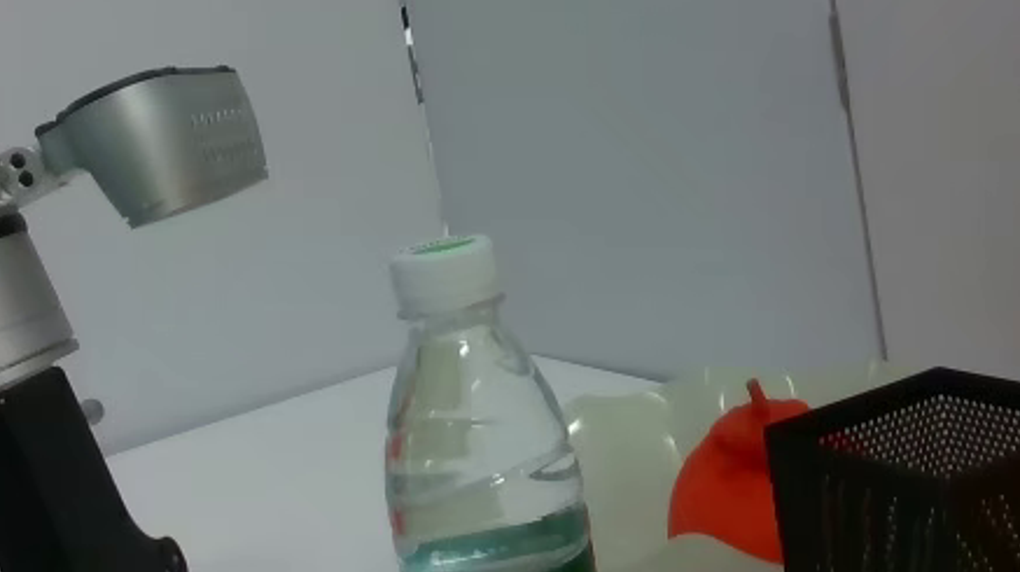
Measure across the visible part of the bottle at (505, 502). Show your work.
Real span: about 5.9 cm
Endpoints: (391, 522), (585, 489)
Apparent span = sqrt((585 - 391)^2 + (522 - 489)^2) = 197 px
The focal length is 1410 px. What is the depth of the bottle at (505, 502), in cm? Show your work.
Distance = focal length * real span / apparent span = 1410 * 5.9 / 197 = 42.2 cm
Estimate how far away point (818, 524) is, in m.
0.401
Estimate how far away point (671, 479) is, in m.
0.630
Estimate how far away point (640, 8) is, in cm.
80.5
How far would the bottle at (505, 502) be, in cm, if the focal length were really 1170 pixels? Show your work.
Distance = focal length * real span / apparent span = 1170 * 5.9 / 197 = 35.0 cm
